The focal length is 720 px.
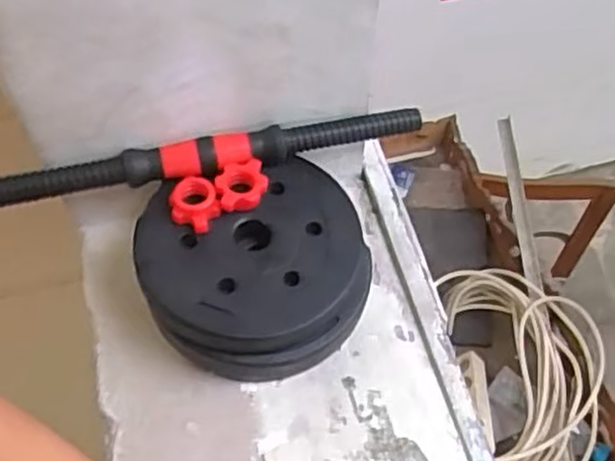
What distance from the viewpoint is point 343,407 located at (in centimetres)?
60.0

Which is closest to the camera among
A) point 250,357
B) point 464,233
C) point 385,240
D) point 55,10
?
point 55,10

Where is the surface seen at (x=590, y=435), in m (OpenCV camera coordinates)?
(0.459, 0.332, 1.134)

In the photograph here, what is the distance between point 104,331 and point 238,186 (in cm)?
16.7

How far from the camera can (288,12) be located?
1.720ft

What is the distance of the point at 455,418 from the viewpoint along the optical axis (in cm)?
59.1

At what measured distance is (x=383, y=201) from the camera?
0.693 meters

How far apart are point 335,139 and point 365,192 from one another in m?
0.089

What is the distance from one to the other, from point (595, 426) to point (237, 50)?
898 millimetres

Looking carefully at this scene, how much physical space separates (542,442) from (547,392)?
90 millimetres

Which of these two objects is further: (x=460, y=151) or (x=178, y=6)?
(x=460, y=151)

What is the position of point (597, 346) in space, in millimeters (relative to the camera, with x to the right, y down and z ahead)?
(476, 191, 1141)

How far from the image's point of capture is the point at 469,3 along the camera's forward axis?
80.51 inches

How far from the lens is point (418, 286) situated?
645mm

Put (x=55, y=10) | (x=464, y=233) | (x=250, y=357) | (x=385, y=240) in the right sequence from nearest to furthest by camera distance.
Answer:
(x=55, y=10) < (x=250, y=357) < (x=385, y=240) < (x=464, y=233)

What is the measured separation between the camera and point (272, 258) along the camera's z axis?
59.1 centimetres

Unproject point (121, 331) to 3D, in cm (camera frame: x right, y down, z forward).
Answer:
(-15.4, 8.4, 63.1)

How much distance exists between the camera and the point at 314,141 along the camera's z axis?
621mm

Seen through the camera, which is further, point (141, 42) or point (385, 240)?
point (385, 240)

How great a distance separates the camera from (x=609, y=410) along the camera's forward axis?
1112 mm

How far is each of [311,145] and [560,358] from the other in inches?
29.46

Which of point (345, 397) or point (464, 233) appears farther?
point (464, 233)

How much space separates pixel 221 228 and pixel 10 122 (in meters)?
1.254
